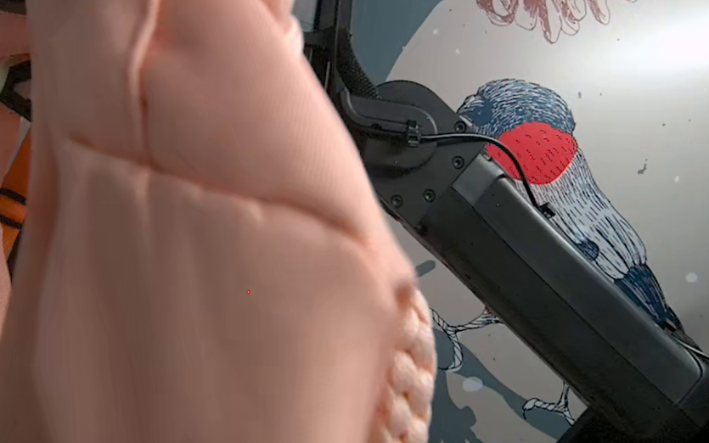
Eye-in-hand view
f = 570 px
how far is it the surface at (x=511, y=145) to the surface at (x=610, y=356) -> 0.353 meters
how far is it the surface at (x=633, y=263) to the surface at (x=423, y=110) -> 0.448 meters
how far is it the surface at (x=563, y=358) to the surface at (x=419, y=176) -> 0.120 meters
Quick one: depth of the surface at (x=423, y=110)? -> 0.301 meters
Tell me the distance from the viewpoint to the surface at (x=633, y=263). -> 0.664 meters
